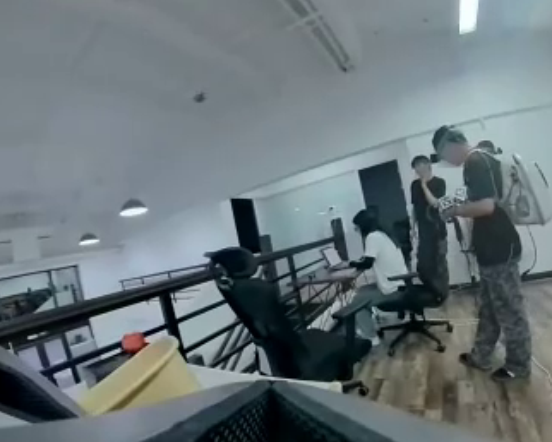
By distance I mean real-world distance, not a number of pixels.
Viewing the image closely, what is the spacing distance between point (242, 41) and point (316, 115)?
1.53 m

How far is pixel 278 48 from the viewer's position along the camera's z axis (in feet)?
10.50

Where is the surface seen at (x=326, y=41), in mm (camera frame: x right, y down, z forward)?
(628, -2265, 2948)

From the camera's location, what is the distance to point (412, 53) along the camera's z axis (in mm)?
3159

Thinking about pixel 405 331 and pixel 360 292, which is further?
pixel 360 292

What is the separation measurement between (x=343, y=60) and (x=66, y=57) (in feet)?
11.48

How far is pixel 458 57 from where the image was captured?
2.83 meters

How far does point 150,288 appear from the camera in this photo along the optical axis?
1.21m

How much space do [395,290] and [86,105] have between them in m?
4.41

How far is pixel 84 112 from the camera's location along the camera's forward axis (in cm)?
316.9

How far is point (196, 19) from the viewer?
8.077ft

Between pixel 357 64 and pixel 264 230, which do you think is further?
pixel 264 230

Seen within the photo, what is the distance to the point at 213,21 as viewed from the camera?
254.8cm

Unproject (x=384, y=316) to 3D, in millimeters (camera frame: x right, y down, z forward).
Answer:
(1218, 1036, 2620)

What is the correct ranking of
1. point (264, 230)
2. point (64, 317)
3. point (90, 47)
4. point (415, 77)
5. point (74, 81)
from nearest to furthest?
point (64, 317)
point (90, 47)
point (74, 81)
point (415, 77)
point (264, 230)

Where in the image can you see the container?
(132, 376)

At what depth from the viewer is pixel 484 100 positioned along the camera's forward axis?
2.73 m

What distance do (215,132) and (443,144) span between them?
4.17m
